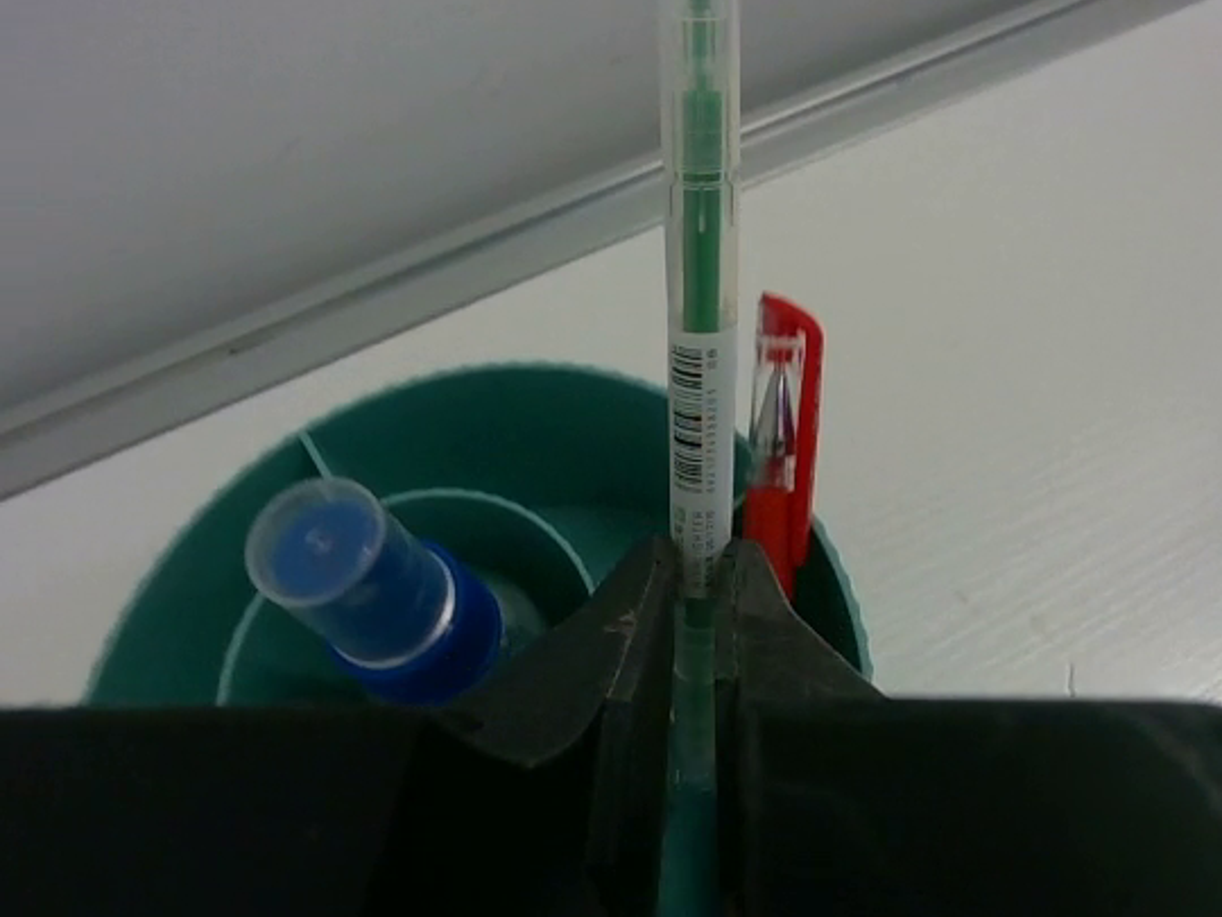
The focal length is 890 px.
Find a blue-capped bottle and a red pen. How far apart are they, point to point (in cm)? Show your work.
Blue-capped bottle: pixel (419, 628), depth: about 11.8 cm
Red pen: pixel (786, 338), depth: about 16.3 cm
Difference across the image: about 6.8 cm
Depth difference = 16.3 - 11.8 = 4.5 cm
Distance = sqrt(difference across the image^2 + depth difference^2) = sqrt(6.8^2 + 4.5^2) = 8.2 cm
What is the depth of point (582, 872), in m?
0.062
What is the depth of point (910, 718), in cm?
3.5
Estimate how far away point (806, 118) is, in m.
0.377
